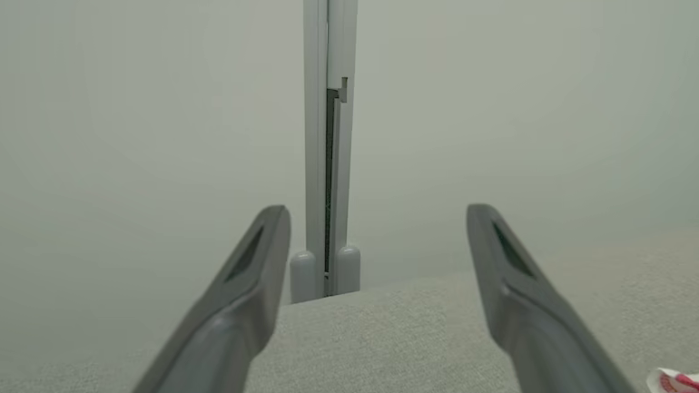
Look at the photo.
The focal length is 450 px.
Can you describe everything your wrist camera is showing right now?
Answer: Two grey gripper fingers reach in from the bottom of the view over a speckled, light grey surface. Behind them is a plain pale backdrop with a grey vertical frame or post that has a dark slot in it. A small part of a white and red item shows at the bottom right corner.
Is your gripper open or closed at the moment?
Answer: It is open, with a clear gap between the two fingers.
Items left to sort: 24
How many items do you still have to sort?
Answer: 24 items
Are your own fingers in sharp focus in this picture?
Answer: No, the fingers look blurry, especially toward the bottom of the view.
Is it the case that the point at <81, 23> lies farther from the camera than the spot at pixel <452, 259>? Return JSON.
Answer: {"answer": false}
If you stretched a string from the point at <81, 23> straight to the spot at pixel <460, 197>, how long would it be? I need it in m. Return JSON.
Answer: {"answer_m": 0.575}
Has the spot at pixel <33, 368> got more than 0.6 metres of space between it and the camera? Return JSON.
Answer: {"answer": false}
